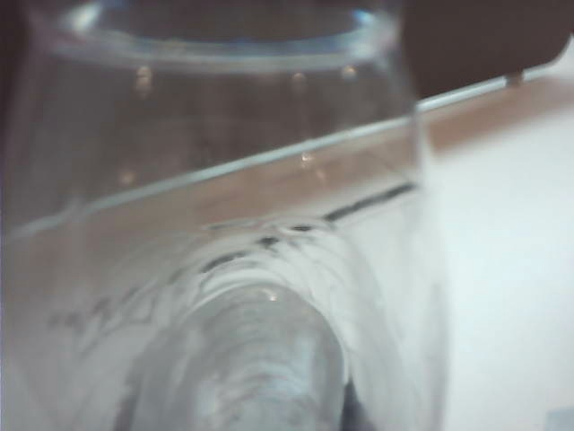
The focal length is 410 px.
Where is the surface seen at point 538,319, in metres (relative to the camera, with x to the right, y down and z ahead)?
(0.178, 0.075, 0.298)

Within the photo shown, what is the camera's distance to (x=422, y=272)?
334mm

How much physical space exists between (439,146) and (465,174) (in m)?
0.067

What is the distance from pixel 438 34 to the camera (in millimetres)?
505

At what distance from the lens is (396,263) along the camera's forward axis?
33.7 centimetres

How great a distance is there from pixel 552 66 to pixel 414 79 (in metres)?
0.362

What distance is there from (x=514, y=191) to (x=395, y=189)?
0.404 ft

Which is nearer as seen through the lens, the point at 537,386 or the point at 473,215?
the point at 537,386

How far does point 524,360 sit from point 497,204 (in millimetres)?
182

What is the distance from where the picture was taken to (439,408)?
0.819 ft

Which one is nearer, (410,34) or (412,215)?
(412,215)

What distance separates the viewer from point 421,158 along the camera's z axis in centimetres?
48.0

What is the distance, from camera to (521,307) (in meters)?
0.307

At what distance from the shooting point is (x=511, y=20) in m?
0.554

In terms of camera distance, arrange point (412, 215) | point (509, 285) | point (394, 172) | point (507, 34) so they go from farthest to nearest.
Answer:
point (507, 34), point (394, 172), point (412, 215), point (509, 285)

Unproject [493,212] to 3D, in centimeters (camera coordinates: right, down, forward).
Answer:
(19.4, -0.4, 39.9)

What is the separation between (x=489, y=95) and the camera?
0.626 m

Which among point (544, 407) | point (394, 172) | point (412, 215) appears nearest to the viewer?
point (544, 407)

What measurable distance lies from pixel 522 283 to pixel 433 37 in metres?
0.325

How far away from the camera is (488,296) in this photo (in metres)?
0.316

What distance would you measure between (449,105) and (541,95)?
14.7 centimetres

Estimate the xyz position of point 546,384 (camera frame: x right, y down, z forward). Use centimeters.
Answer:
(15.9, 10.6, 25.8)

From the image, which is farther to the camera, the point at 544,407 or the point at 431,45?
the point at 431,45
